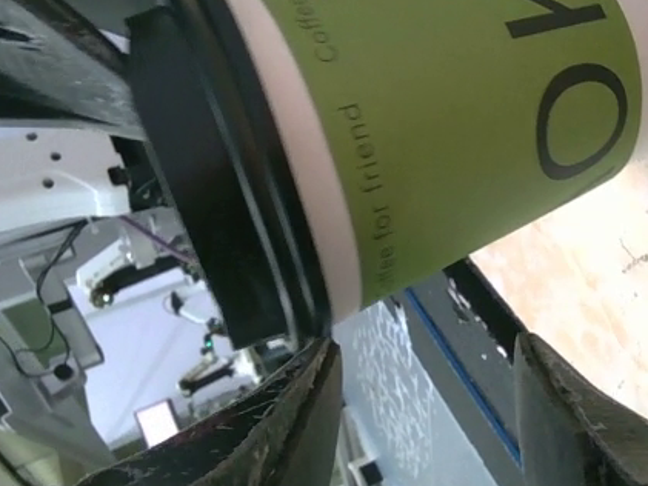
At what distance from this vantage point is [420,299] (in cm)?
43.2

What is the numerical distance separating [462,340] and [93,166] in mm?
289

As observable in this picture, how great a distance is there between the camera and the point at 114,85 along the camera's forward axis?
165mm

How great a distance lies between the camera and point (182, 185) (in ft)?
0.405

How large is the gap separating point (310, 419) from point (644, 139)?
0.372 ft

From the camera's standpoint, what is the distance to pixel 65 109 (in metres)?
0.184

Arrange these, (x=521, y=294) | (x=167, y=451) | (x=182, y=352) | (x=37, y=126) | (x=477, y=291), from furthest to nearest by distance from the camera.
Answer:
(x=182, y=352) > (x=477, y=291) > (x=521, y=294) > (x=37, y=126) > (x=167, y=451)

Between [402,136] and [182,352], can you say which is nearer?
[402,136]

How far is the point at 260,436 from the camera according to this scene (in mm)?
91

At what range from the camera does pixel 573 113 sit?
0.470ft

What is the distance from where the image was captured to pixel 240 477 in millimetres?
77

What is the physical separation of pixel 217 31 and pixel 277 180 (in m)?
0.030

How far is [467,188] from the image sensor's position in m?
0.138

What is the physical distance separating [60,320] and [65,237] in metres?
0.141

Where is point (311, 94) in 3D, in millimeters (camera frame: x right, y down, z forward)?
(-2, -27, 124)

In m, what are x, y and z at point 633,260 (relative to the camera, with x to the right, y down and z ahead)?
(0.099, 0.006, 0.201)

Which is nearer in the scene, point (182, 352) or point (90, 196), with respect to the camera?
point (90, 196)
